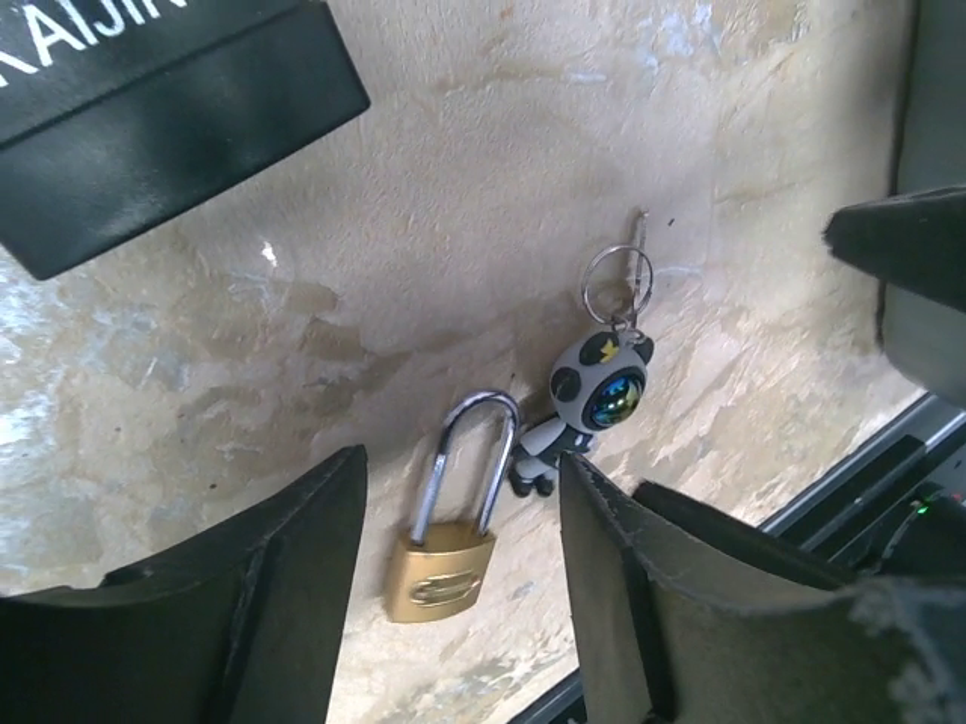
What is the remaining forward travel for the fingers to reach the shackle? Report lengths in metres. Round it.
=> 0.02
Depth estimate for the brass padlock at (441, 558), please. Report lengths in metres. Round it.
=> 0.17
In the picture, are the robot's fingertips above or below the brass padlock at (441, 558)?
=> Above
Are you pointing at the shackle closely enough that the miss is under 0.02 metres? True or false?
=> True
